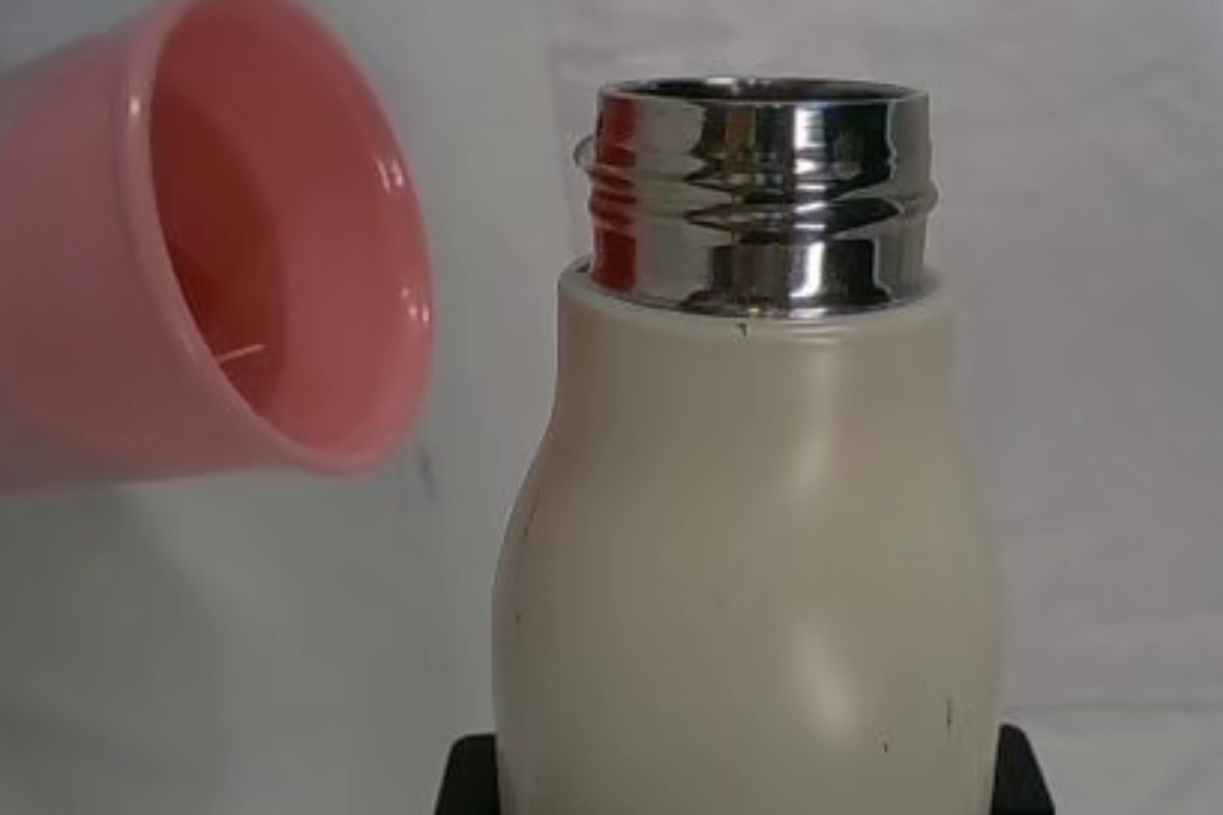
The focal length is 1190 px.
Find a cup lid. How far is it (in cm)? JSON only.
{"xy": [175, 295], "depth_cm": 13.0}
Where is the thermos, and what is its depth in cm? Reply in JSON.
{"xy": [747, 642], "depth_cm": 13.1}
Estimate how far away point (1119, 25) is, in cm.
53.9
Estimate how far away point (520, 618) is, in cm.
14.4
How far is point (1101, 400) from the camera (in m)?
0.52
